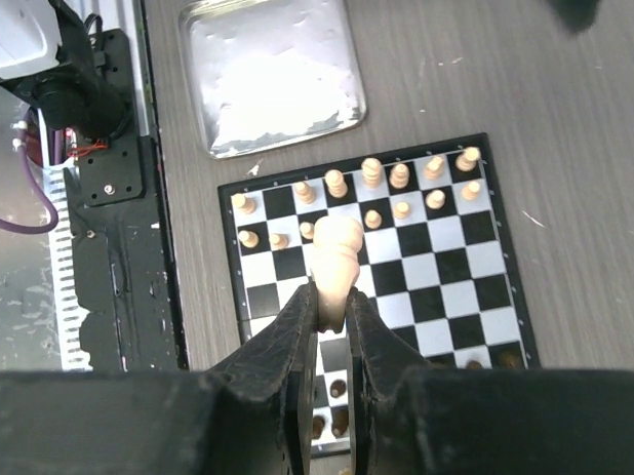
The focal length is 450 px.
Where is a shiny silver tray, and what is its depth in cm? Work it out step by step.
Position in the image: (269, 56)
Edge pixels: (188, 84), (352, 49)
Span in pixels = √((352 - 188)² + (84 - 49)²) = 168 px
Actual span ≈ 18.6 cm
Depth = focal length · actual span / span in pixels = 450 · 18.6 / 168 = 49.8 cm
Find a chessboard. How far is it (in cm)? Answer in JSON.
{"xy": [438, 277], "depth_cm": 43.1}
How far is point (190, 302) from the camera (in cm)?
46.6
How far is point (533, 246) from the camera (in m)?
0.44
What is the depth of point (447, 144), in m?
0.45
